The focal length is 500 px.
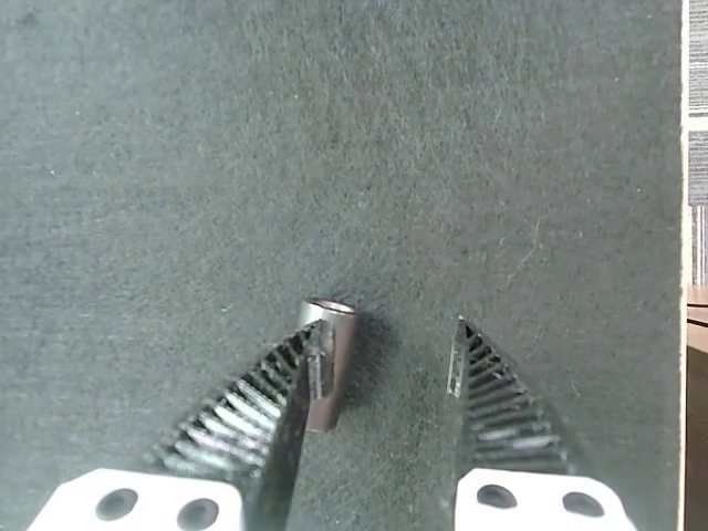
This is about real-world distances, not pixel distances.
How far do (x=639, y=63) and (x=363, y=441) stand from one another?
0.129 metres

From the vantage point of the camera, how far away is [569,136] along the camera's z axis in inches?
5.34

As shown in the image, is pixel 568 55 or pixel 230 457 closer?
pixel 230 457

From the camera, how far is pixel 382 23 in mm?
142

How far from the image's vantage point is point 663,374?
13.4 centimetres

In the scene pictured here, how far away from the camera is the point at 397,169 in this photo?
0.468ft

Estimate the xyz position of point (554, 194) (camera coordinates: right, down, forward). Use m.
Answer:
(0.051, -0.020, 0.137)

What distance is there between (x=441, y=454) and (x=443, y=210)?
0.070 metres

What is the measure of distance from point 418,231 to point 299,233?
0.116 ft

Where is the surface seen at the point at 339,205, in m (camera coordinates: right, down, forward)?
(-0.008, -0.018, 0.146)

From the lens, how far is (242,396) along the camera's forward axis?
0.102 metres

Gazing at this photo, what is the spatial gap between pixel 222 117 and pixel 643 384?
141 mm

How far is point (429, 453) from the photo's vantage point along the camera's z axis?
0.144 metres

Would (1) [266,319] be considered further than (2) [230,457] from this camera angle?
Yes

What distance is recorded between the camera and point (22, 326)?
0.162 metres

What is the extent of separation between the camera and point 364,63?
0.143 m
